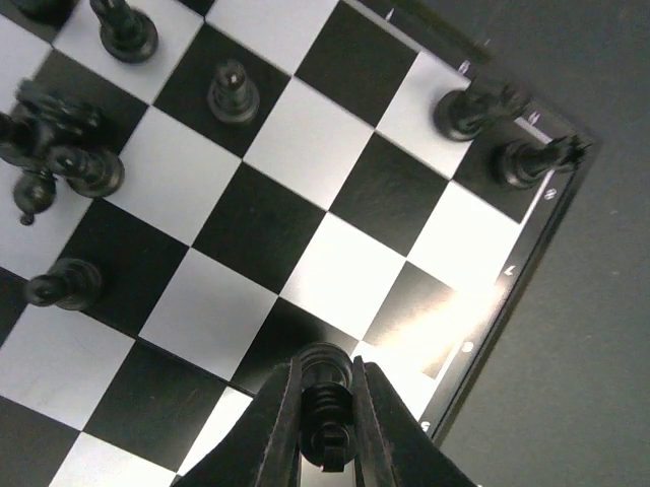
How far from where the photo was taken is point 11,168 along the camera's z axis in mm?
114

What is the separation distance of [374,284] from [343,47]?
0.08m

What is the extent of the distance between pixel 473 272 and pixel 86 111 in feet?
0.42

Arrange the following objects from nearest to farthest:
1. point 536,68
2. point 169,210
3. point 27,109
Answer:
point 27,109, point 169,210, point 536,68

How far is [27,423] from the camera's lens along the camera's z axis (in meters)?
0.12

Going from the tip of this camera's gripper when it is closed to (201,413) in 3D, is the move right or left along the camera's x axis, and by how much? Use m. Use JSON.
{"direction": "left", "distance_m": 0.040}

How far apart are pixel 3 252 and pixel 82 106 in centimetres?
5.0

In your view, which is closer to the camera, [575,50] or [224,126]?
[224,126]

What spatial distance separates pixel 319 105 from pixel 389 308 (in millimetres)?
71

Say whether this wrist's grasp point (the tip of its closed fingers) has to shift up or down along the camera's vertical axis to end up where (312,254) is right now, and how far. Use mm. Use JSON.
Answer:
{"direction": "up", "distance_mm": 31}

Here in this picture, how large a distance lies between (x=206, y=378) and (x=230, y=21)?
112 millimetres

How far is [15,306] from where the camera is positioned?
0.378ft

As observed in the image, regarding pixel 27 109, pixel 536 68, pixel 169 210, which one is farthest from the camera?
pixel 536 68

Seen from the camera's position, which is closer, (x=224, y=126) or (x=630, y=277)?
(x=224, y=126)

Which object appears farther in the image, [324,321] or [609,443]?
[609,443]

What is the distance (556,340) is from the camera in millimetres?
164

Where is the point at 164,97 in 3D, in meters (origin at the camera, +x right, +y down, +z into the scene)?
(-0.050, -0.045, 0.120)

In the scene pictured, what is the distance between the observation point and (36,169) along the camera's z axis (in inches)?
4.17

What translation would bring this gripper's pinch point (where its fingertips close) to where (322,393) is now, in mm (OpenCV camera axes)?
(-2, 1, -4)

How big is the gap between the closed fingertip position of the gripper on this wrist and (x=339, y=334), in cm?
3.7

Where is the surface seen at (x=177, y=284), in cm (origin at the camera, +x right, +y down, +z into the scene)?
(-4.6, 1.2, 12.3)

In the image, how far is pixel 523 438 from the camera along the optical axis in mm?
162

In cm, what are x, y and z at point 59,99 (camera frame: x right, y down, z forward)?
(-6.8, -3.7, 10.0)

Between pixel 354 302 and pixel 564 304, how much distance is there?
95 mm

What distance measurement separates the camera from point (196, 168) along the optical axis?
0.12 metres

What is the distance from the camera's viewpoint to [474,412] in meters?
0.16

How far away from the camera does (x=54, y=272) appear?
0.11m
